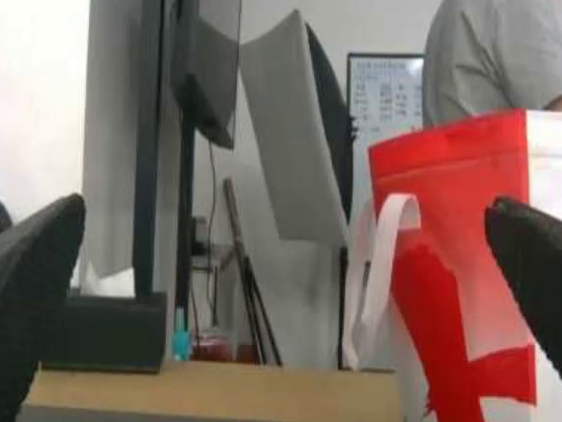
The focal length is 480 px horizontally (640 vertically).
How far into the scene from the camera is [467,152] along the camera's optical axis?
1.273 feet

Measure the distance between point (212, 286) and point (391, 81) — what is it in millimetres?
1342

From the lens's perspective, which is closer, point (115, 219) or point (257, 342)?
point (115, 219)

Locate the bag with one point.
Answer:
(480, 271)

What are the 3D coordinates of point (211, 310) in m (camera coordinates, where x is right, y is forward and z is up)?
(-0.287, 2.016, -0.314)

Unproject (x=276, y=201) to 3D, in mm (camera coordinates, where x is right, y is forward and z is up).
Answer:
(-20, 2138, 32)

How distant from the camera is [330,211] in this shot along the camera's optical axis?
186.3 cm

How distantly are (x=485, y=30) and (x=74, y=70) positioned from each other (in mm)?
888

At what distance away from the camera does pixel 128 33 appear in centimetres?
112.8

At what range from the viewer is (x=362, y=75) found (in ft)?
8.784

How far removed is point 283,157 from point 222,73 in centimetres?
78.2

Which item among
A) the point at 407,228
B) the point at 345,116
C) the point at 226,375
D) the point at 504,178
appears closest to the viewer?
the point at 504,178

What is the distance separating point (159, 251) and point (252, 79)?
80.1 centimetres

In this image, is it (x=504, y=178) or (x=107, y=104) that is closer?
(x=504, y=178)

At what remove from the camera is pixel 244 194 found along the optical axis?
10.005 ft

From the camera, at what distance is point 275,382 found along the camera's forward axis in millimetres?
839

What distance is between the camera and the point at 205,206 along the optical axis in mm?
2952

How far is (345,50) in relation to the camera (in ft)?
9.891
